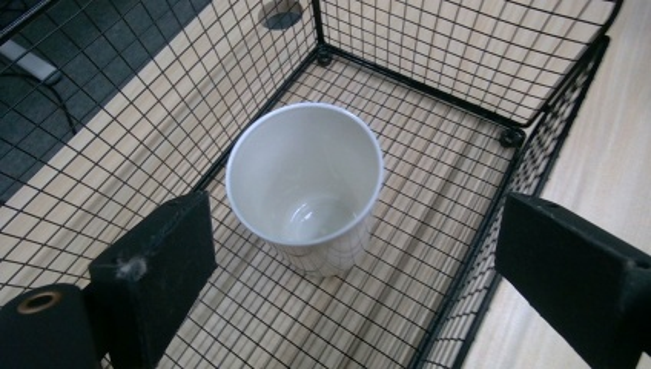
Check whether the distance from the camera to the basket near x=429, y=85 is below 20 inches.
yes

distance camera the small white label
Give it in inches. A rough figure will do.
not in the image

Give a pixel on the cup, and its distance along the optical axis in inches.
x=306, y=185, 10 inches

